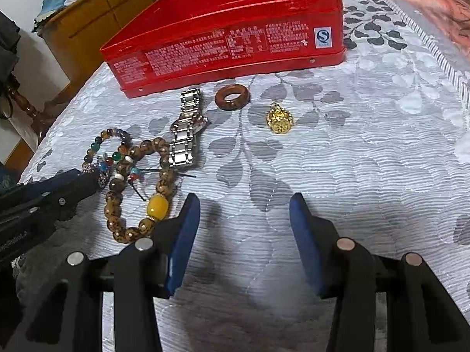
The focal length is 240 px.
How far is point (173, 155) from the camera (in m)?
0.157
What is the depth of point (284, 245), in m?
0.114
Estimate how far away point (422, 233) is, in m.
0.094
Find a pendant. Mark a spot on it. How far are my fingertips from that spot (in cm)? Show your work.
Where the fingertips would meet: pixel (247, 207), depth ≈ 12.9 cm
Pendant: pixel (279, 120), depth ≈ 17.0 cm
Ahead = object depth − fingertip depth = 17.0 − 12.9 = 4.1 cm
Right of the fingertips ≈ 2.3 cm
Down from the fingertips ≈ -5.2 cm
Total distance = √(ahead² + right² + down²) = √(4.1² + 2.3² + (-5.2)²) = 7.0 cm
